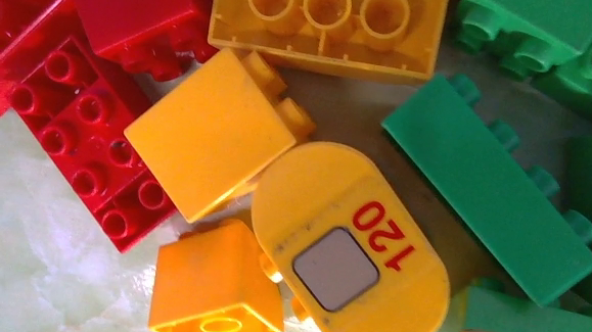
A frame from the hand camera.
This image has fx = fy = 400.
Prompt: Excluding the object nearer the right edge of the view, which one remains, the red lego at <144, 1> or the green lego at <537, 244>?
Response: the red lego

Prompt: Which should a helper touch first if told to work through the objects from right to left in this photo, the red lego at <144, 1> or the green lego at <537, 244>?
Response: the green lego

